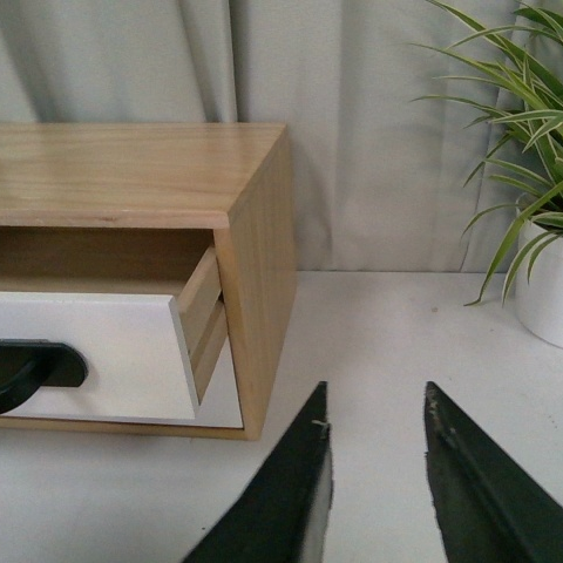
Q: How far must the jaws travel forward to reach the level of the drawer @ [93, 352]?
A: 0.113 meters
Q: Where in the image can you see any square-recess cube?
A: Not in view
